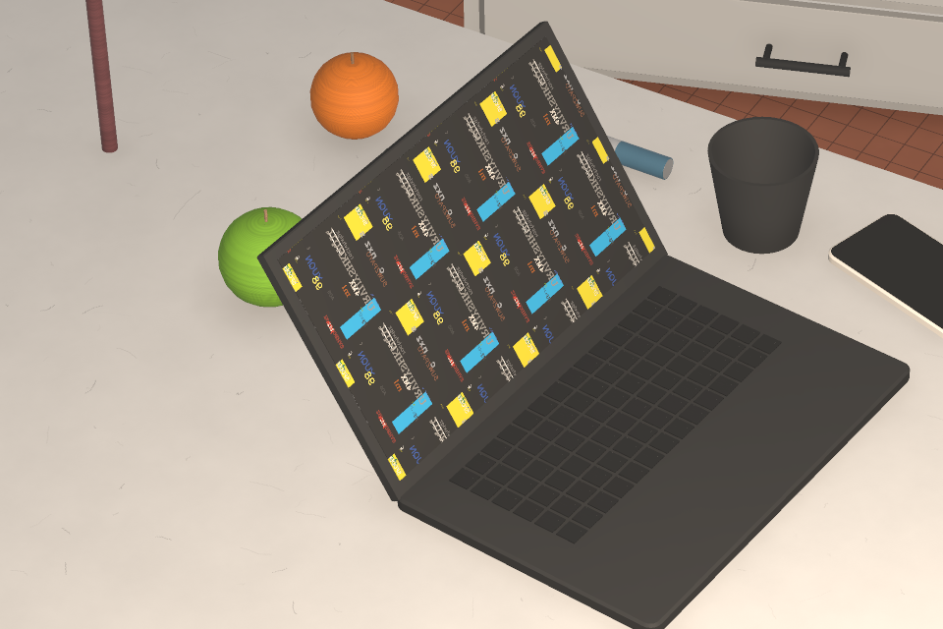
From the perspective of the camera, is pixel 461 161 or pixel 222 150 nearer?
pixel 461 161

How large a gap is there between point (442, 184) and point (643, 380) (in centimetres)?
20.9

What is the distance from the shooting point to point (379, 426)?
2779mm

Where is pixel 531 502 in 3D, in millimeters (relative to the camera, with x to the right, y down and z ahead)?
(43, 134, 2777)

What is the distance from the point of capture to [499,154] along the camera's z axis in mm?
2878

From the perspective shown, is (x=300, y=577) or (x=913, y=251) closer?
(x=300, y=577)

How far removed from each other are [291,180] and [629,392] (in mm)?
374

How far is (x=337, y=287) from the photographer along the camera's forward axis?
2764 millimetres

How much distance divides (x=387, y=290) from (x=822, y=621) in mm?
392

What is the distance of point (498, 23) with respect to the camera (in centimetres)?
440.2

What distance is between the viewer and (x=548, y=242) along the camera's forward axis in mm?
2902

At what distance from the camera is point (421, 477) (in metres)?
2.80

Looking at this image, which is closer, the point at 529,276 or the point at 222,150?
the point at 529,276

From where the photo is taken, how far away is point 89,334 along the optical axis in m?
2.95

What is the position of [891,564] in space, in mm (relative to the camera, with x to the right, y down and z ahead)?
(295, 176, 2739)

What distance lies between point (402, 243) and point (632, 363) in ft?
0.68

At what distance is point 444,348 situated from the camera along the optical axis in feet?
9.27
